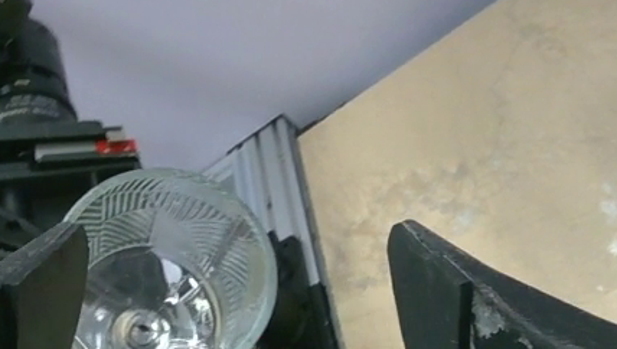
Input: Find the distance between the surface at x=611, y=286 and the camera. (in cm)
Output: 48.3
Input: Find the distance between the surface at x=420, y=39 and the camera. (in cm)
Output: 77.8
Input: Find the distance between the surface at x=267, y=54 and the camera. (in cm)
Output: 75.8
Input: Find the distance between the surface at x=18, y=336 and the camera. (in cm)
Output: 9.9
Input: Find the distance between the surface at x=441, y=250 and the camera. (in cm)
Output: 12.1
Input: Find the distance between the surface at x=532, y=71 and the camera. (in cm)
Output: 62.7
